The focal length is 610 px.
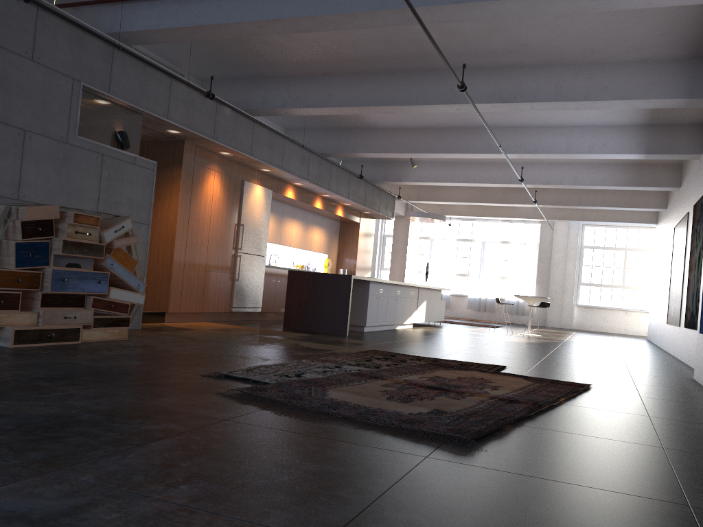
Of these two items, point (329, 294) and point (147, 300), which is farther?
point (329, 294)

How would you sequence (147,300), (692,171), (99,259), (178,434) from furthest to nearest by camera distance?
(692,171) → (147,300) → (99,259) → (178,434)

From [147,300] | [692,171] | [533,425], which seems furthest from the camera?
[692,171]

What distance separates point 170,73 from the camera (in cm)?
774

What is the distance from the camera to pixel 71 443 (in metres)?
2.55

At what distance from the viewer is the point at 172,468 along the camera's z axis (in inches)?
92.5

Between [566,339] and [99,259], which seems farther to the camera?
[566,339]

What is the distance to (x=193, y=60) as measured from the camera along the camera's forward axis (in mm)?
9149

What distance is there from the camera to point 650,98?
7697mm

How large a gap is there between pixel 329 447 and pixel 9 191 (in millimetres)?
4811

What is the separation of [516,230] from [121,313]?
17856 millimetres

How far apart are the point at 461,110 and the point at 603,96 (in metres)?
1.96

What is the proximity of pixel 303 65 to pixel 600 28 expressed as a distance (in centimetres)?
417

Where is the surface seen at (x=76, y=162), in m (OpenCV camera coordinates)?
(-3.27, -1.25, 6.61)

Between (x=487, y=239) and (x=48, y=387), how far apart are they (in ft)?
65.9

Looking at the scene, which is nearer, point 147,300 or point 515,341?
point 147,300

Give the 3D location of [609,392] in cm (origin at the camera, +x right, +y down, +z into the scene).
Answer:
(217, 108, 567)

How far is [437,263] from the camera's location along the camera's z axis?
2327cm

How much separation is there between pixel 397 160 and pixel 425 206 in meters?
5.97

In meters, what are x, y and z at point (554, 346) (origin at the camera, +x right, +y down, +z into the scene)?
(3.29, 1.30, 11.29)

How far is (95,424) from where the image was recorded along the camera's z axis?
2.90 m

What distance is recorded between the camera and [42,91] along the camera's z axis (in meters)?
6.16

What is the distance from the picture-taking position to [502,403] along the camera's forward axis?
433 cm
